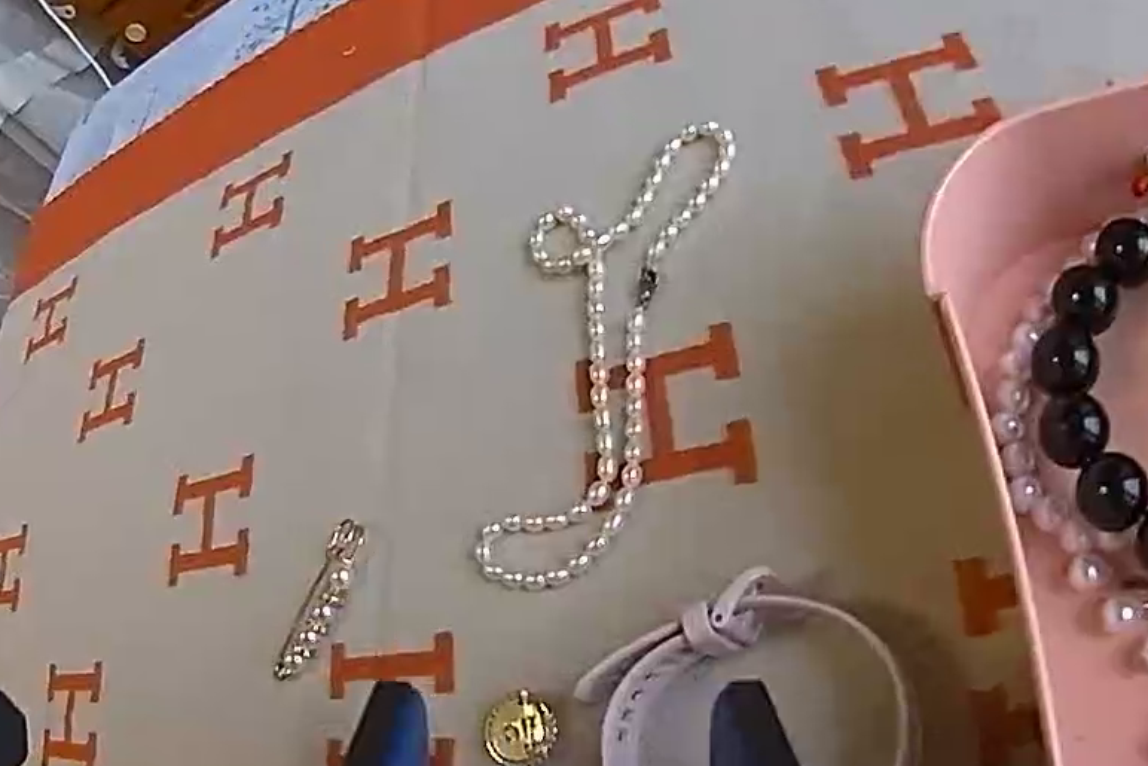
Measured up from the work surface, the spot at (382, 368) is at 0 mm.
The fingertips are 76 mm off the work surface.
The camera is 193 mm above the work surface.
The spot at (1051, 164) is 35 mm above the work surface.
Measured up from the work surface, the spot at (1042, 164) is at 36 mm.
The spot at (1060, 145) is 39 mm above the work surface.
